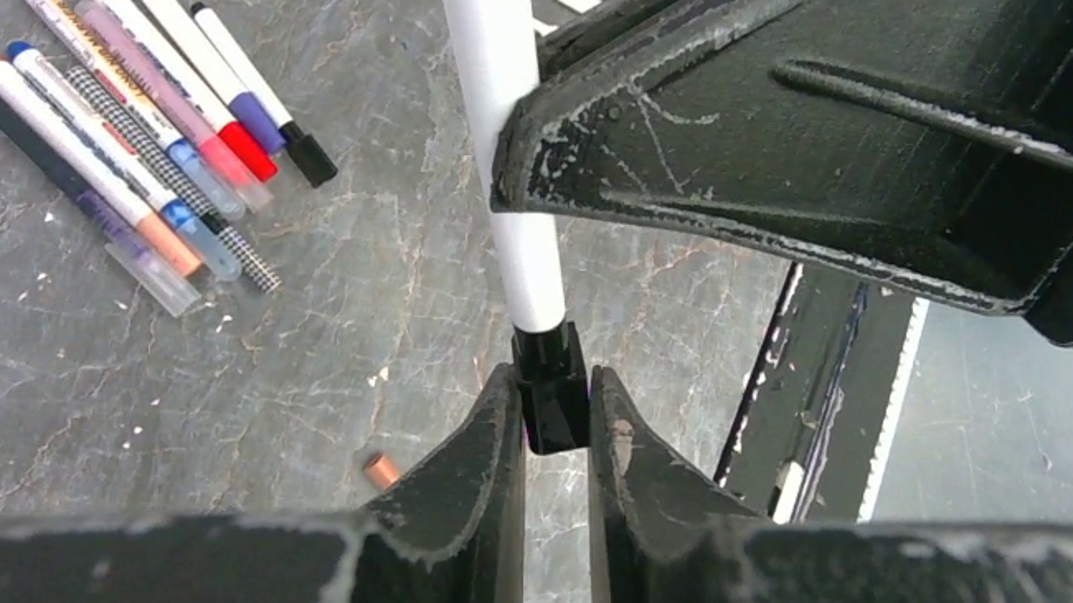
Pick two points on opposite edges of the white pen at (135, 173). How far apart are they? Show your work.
Actual size ≈ 13.7 cm
Edges: (11, 43), (236, 278)
Size in the image = √((236 - 11)² + (278 - 43)²) = 325 px
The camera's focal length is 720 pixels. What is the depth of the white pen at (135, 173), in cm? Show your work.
Depth = focal length × actual size / size in the image = 720 × 13.7 / 325 = 30.4 cm
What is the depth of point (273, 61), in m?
0.365
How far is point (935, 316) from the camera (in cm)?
56.1
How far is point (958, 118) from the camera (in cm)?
9.2
